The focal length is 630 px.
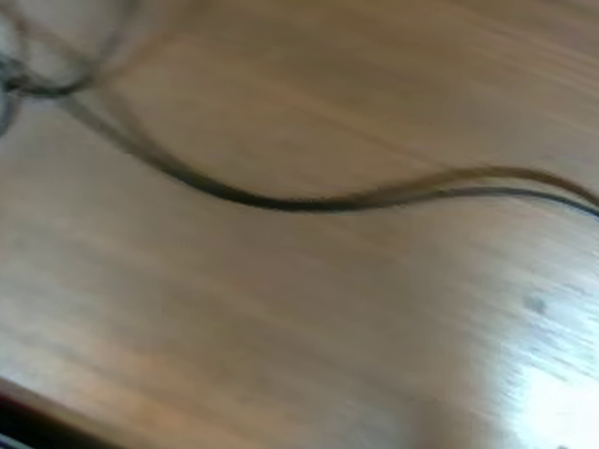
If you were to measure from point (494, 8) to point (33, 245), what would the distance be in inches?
9.81

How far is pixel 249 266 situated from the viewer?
29.6 cm

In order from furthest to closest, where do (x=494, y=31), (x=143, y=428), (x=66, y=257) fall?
(x=143, y=428) → (x=66, y=257) → (x=494, y=31)

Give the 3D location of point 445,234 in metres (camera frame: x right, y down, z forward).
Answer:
(0.061, 0.004, 0.262)

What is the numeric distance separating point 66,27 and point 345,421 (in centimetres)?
23.1

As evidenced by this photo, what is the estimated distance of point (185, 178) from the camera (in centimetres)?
28.3

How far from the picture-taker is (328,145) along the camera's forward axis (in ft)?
0.849

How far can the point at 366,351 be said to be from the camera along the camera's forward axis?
0.300 meters

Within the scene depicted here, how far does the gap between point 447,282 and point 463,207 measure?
0.036 meters

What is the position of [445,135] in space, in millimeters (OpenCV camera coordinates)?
(56, -34, 244)

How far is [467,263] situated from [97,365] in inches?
8.58

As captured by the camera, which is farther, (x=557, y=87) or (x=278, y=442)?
(x=278, y=442)

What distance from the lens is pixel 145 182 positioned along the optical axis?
29.0cm

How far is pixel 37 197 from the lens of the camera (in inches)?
12.26

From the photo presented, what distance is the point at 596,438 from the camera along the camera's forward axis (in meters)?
0.287

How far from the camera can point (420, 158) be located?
0.823 feet

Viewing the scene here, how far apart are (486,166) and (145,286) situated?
0.177 meters

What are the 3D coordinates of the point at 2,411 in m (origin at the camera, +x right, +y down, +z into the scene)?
(-0.195, 0.123, 0.397)

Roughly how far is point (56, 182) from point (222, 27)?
11.9cm

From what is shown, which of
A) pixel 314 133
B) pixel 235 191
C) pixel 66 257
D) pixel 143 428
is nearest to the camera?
pixel 314 133

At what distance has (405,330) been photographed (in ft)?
0.946

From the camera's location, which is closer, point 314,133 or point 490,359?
point 314,133

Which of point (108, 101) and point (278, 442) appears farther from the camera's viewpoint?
point (278, 442)
